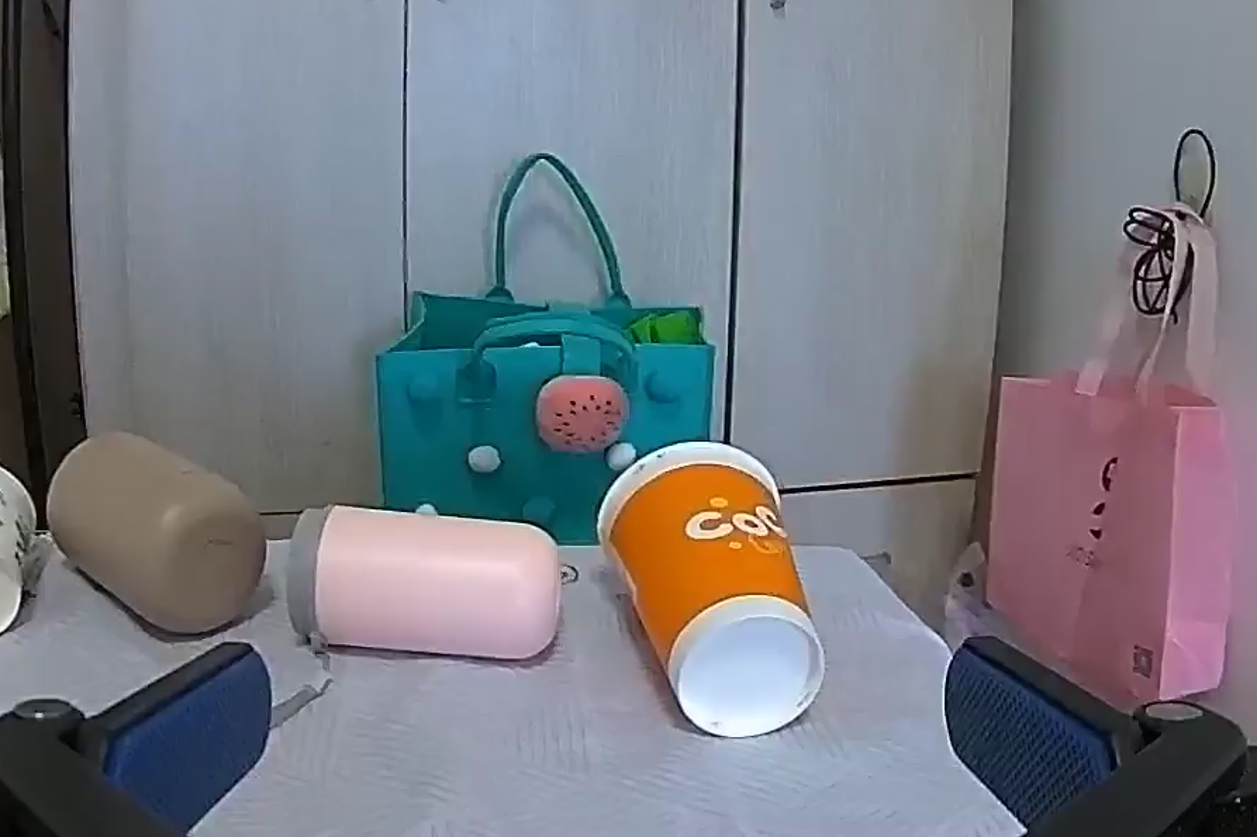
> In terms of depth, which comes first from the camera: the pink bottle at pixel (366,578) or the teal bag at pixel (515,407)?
the pink bottle
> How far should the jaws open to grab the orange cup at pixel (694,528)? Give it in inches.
~2.7 inches
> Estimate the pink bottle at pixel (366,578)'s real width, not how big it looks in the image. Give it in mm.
~59 millimetres
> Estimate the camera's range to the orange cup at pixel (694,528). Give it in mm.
~442 millimetres
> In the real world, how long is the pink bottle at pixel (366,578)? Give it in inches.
~4.6 inches
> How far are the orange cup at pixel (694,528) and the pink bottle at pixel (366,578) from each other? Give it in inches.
~5.5 inches
